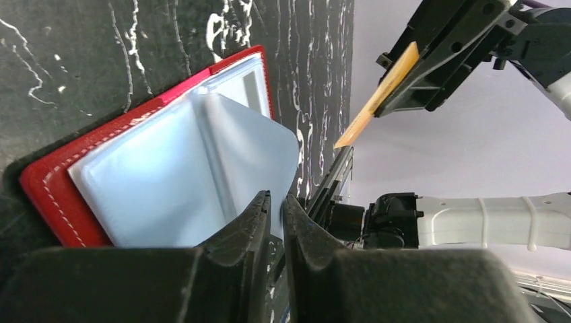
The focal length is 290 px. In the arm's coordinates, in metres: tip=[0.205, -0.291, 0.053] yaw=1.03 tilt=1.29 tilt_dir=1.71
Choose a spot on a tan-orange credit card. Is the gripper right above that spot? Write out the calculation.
Tan-orange credit card: pixel (409, 57)
Where the gripper would land: (225, 192)
Gap right in the image ≈ 0.131 m
Gap up in the image ≈ 0.082 m
Image right, in the arm's axes = (cos(yaw), sin(yaw)) = (cos(1.03), sin(1.03)) = (0.515, 0.857)
Image up, in the arm's axes = (-sin(yaw), cos(yaw)) = (-0.857, 0.515)
Move = gap right × image right + gap up × image up = 0.131 × (0.515, 0.857) + 0.082 × (-0.857, 0.515) = (-0.003, 0.154) m
Goal = tip + move = (0.205, -0.291) + (-0.003, 0.154) = (0.202, -0.137) m
Distance to move = √((-0.003)² + 0.154²) = 0.154 m
Lined up (within 0.02 m)? 0.154 ≥ 0.02, so no
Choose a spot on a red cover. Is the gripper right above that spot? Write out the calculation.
Red cover: pixel (48, 185)
Where the gripper would land: (225, 192)
Gap right in the image ≈ -0.081 m
Gap up in the image ≈ 0.027 m
Image right, in the arm's axes = (cos(yaw), sin(yaw)) = (cos(1.03), sin(1.03)) = (0.515, 0.857)
Image up, in the arm's axes = (-sin(yaw), cos(yaw)) = (-0.857, 0.515)
Move = gap right × image right + gap up × image up = -0.081 × (0.515, 0.857) + 0.027 × (-0.857, 0.515) = (-0.065, -0.056) m
Goal = tip + move = (0.205, -0.291) + (-0.065, -0.056) = (0.140, -0.347) m
Distance to move = √((-0.065)² + (-0.056)²) = 0.086 m
Lined up (within 0.02 m)? 0.086 ≥ 0.02, so no
